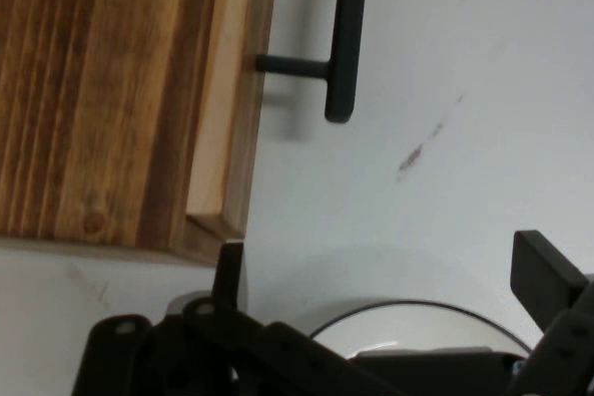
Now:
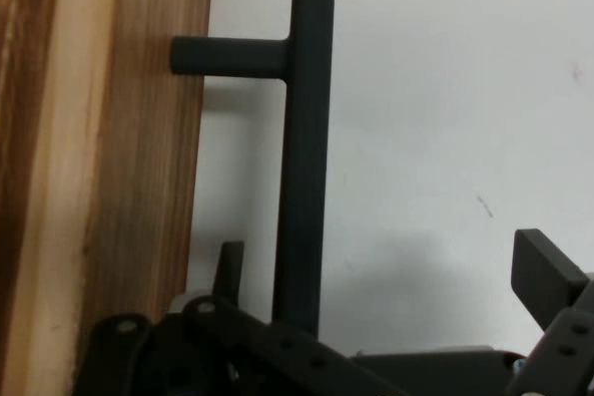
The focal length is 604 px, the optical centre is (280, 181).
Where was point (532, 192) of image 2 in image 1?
out of view
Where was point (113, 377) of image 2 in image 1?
on the gripper
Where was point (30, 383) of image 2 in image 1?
out of view
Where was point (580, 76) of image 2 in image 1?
out of view
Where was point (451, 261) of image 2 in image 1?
[435, 25]
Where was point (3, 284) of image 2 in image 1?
out of view
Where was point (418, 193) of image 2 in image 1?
out of view
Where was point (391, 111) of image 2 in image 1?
out of view
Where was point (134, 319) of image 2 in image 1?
on the gripper
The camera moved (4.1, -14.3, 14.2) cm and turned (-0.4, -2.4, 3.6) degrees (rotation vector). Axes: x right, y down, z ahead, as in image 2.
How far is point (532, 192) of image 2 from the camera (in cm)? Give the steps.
In image 1: out of view, so can't triangulate
Depth by eye ~ 25.0 cm
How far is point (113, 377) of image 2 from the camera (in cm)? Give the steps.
In image 1: it moves with the camera, so can't triangulate
Depth by eye ~ 10.9 cm
